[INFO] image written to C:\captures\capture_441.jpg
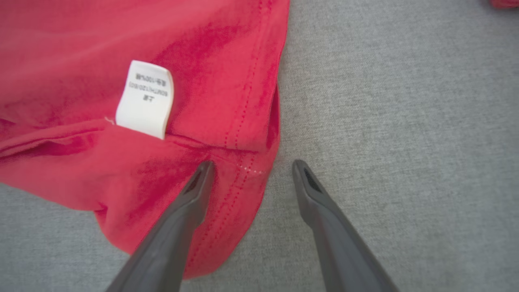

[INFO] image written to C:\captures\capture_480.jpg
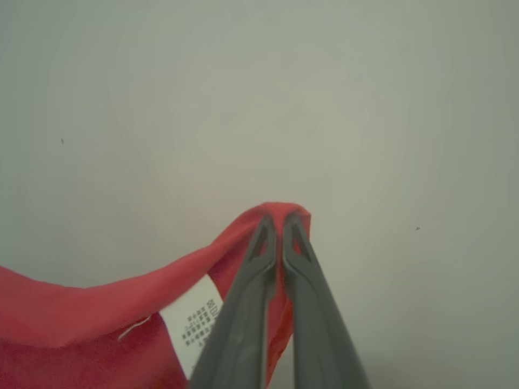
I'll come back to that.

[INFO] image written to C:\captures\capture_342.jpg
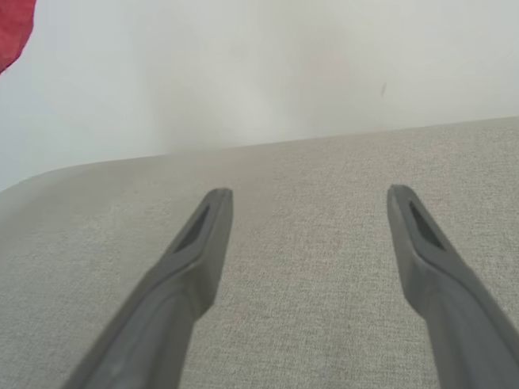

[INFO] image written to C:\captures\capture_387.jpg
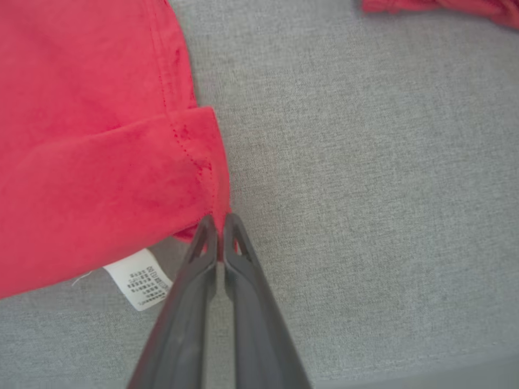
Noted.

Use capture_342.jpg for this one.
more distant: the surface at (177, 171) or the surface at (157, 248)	The surface at (177, 171)
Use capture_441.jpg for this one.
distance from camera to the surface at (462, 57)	10.7 centimetres
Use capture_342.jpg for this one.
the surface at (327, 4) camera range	50.7 centimetres
